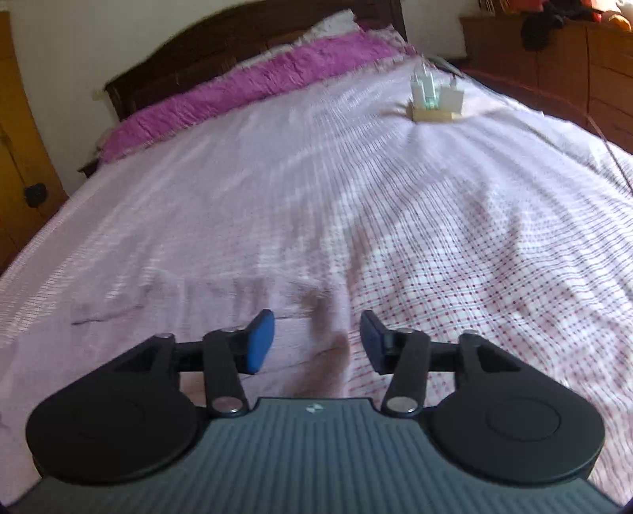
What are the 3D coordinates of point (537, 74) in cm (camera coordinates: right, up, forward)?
(122.4, 96.5, 108.7)

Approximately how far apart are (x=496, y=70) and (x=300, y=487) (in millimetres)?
2227

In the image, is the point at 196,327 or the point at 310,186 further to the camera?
the point at 310,186

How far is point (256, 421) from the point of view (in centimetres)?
5.1

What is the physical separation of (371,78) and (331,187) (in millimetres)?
954

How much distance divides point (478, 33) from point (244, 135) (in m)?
1.929

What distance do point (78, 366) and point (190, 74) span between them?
195.2cm

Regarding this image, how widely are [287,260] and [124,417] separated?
222 millimetres

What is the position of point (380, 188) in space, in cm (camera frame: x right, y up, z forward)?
(7.1, 6.7, 32.5)

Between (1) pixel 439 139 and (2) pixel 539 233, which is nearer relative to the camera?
(2) pixel 539 233

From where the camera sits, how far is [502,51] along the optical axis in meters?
1.299

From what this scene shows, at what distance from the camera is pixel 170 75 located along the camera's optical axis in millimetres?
1556

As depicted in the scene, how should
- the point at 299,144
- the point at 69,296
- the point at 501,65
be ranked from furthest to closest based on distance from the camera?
the point at 501,65 > the point at 299,144 > the point at 69,296

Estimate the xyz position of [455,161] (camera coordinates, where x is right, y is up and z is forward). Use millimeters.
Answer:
(175, 110, 337)

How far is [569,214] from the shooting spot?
0.218 m

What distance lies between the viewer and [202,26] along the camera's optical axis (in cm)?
142.4

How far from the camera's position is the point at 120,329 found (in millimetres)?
232

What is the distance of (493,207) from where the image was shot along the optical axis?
0.245 m

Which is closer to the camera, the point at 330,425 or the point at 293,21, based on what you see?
the point at 330,425

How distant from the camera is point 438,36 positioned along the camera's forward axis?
1631 millimetres

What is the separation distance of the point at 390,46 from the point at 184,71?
4.270 feet

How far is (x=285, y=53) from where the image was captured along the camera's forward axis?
4.479 ft

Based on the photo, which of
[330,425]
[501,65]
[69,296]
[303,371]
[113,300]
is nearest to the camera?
[330,425]
